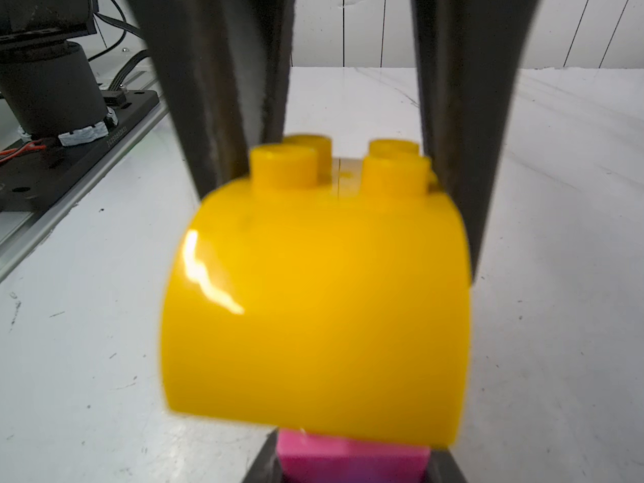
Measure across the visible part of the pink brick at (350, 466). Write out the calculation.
True span ~ 3.0 cm
Edge pixels: (277, 457), (422, 476)
Span in pixels = sqrt((422 - 277)**2 + (476 - 457)**2) = 146 px
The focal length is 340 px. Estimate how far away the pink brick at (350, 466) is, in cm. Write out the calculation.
Distance = focal length * true span / span in pixels = 340 * 3.0 / 146 = 7.0 cm
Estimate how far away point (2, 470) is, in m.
0.12
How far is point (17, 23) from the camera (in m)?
0.22
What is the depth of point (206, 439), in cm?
12.6
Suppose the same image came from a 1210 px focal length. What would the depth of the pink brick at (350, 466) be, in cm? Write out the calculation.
Distance = focal length * true span / span in pixels = 1210 * 3.0 / 146 = 24.9 cm
